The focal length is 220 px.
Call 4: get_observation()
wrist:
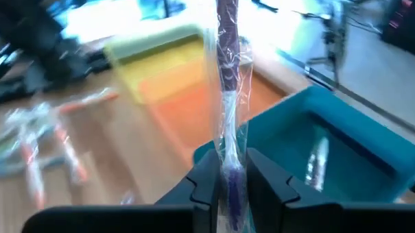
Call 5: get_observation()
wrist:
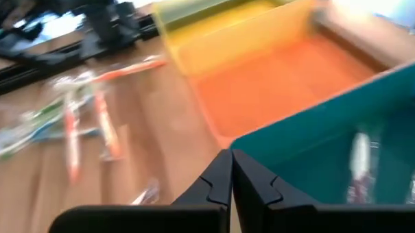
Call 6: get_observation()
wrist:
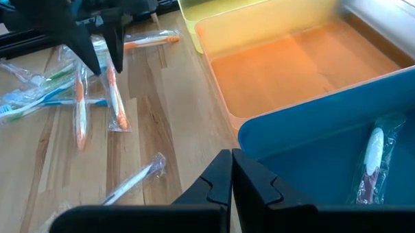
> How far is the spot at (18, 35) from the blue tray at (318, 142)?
61.2 cm
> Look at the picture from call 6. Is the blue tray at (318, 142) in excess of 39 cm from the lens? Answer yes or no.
no
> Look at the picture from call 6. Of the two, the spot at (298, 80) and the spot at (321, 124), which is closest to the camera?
the spot at (321, 124)
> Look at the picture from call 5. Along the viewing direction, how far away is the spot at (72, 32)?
58.8 cm
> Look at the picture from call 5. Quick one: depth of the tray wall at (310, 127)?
23.0 cm
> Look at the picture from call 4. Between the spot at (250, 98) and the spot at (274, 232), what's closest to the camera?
the spot at (274, 232)
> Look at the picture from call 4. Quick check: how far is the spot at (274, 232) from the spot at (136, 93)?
39.8 cm
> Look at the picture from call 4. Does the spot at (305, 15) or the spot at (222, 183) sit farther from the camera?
the spot at (305, 15)
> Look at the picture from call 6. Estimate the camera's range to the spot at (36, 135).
32.7 cm
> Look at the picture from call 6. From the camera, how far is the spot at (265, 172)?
7.7 cm
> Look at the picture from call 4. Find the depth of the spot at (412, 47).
202.7 cm
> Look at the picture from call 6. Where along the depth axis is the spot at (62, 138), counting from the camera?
31.6 cm
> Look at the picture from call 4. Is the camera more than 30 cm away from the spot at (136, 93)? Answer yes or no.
yes
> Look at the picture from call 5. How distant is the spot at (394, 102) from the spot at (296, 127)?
13.5 cm
